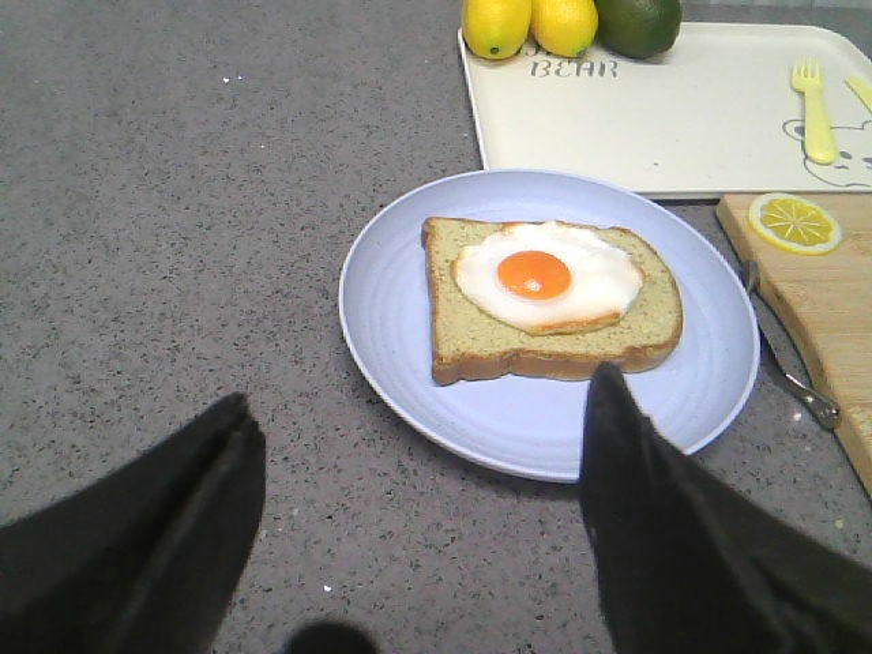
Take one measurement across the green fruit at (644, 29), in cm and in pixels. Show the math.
True size ≈ 6.8 cm
Opposite edges: (598, 29), (679, 29)
Apparent size = 679 − 598 = 81 px
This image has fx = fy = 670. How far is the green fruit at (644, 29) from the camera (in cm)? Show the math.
Depth = focal length × true size ÷ apparent size = 670 × 6.8 ÷ 81 = 56.2 cm
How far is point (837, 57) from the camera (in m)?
0.635
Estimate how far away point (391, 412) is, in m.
0.344
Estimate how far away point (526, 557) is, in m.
0.296
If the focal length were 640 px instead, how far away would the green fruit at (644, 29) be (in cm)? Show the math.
Depth = focal length × true size ÷ apparent size = 640 × 6.8 ÷ 81 = 53.7 cm
